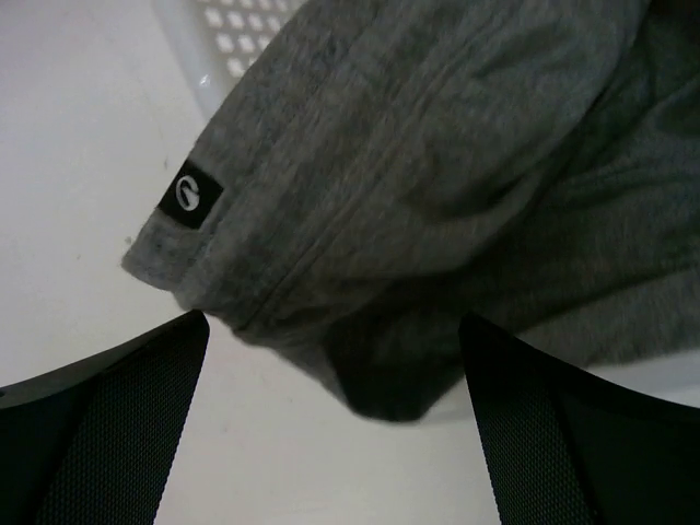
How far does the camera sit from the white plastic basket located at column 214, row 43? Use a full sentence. The estimated depth of the white plastic basket located at column 214, row 43 from the camera is 16.9 cm.
